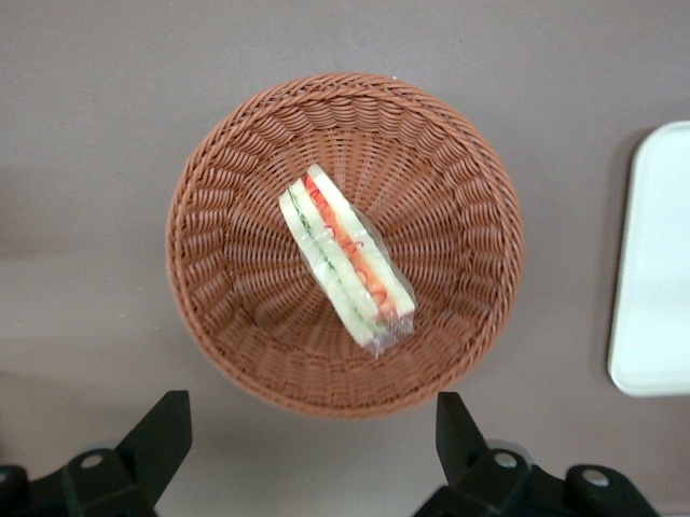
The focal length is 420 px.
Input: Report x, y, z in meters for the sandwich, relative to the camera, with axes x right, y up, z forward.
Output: (-0.002, -0.004, 0.292)
